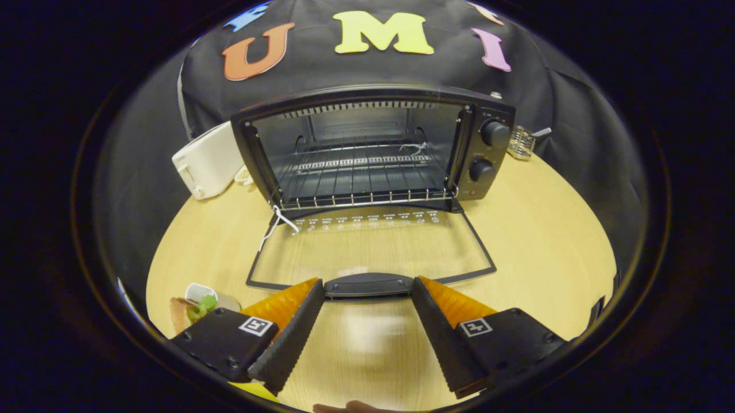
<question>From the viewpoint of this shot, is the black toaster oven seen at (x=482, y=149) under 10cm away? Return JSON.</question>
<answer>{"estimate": false}</answer>
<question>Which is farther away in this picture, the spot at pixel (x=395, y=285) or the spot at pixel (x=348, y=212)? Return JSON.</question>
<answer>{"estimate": "spot at pixel (x=348, y=212)"}</answer>
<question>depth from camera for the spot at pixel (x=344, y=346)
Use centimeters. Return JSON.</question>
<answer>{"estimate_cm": 13.8}</answer>
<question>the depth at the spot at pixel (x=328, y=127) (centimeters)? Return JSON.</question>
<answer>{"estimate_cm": 38.2}</answer>
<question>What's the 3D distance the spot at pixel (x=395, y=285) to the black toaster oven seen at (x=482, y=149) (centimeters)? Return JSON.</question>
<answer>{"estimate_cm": 20.3}</answer>
